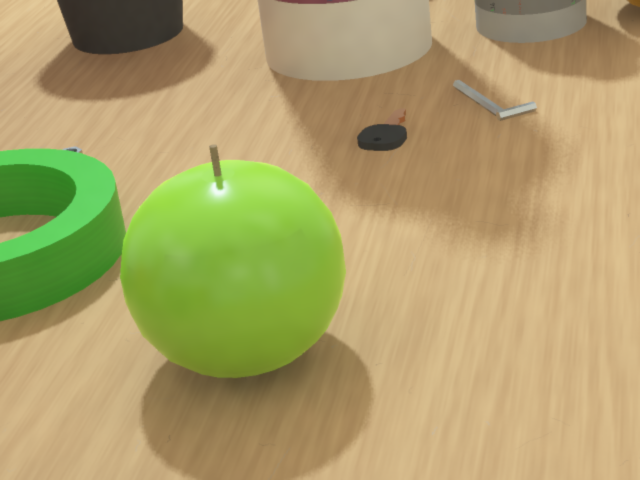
Prompt: What's the additional depth of the hex key near column 493, row 106 compared with pixel column 251, row 166, in mm? Tell me briefly.
Response: Roughly 179 millimetres farther from the camera.

Prompt: Which is nearer to us in this shot, pixel column 321, row 471 or pixel column 362, row 146? Tell me briefly.
Response: Pixel column 321, row 471, I think.

Prompt: Give an estimate of the distance between the hex key near column 493, row 106 and pixel column 310, row 23. Give it in mm. Answer in a sentence.
Response: It comes to 108 millimetres.

Prompt: What depth would a depth sensor at the camera report for pixel column 214, row 193, in mm? Tell me briefly.
Response: 430 millimetres or so.

Prompt: What is the distance between pixel column 214, row 193 and pixel column 251, row 166, measured point to point, in mm? Tell me briefly.
Response: 21 millimetres

Prompt: Can you tell how far pixel column 222, row 215 is from the camera, in mm? Answer in a sentence.
Response: The camera is 424 millimetres from pixel column 222, row 215.

